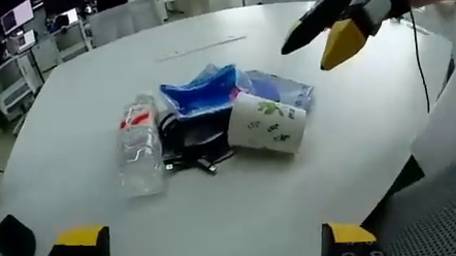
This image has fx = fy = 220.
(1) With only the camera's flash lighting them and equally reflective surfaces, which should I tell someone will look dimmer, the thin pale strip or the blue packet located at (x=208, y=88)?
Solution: The thin pale strip.
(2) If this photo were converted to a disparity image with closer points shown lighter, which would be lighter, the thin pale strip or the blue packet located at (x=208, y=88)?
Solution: The blue packet.
